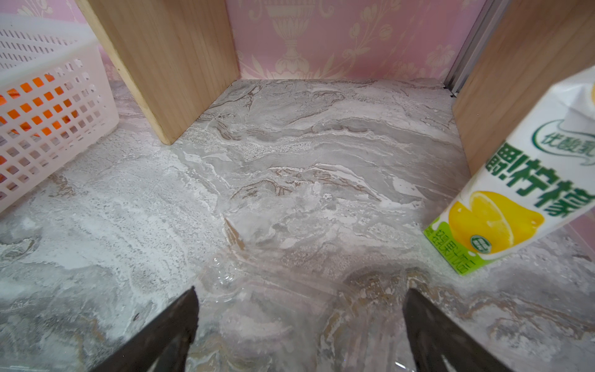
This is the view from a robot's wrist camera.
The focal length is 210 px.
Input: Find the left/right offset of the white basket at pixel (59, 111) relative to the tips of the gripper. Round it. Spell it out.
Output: left by ten inches
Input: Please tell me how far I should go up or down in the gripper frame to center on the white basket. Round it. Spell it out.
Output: up by two inches
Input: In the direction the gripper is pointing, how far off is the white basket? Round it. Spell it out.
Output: seven inches
